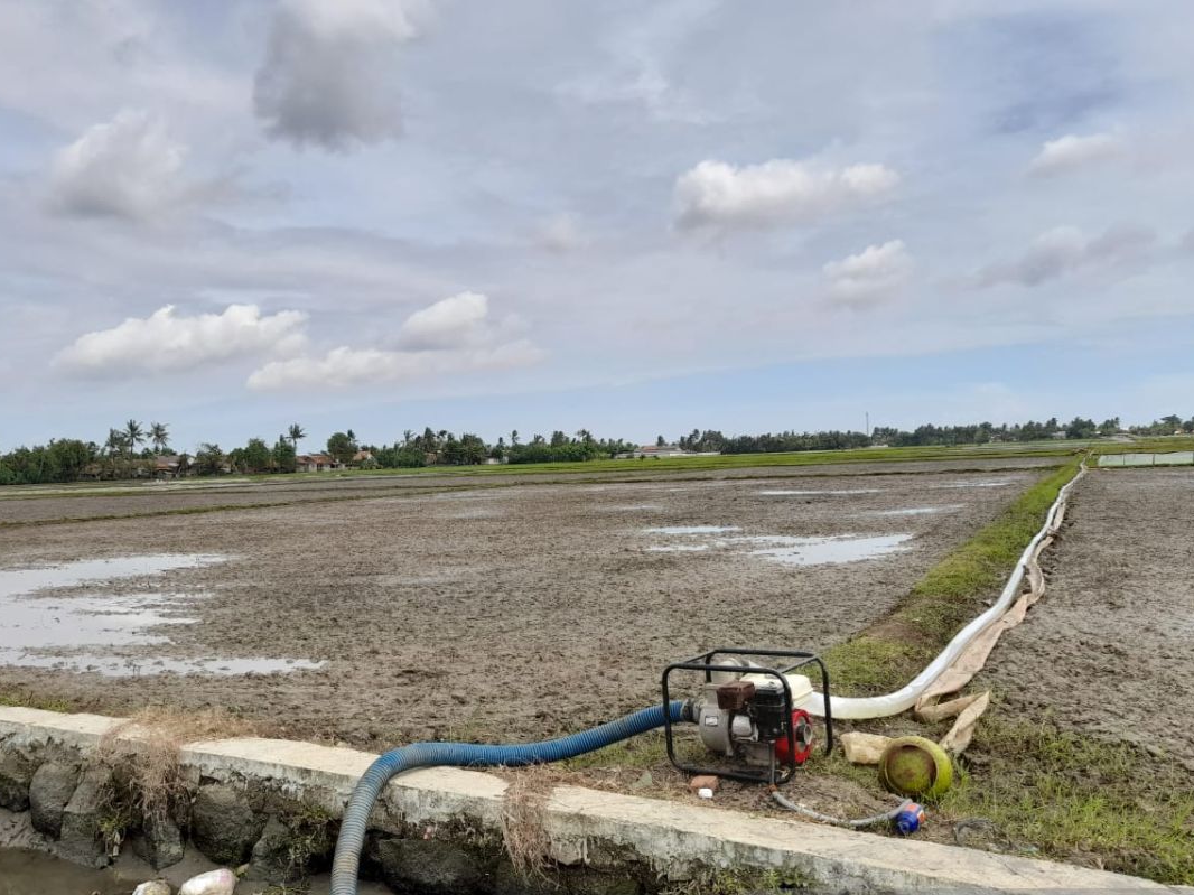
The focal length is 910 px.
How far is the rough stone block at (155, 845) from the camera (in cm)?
497.7
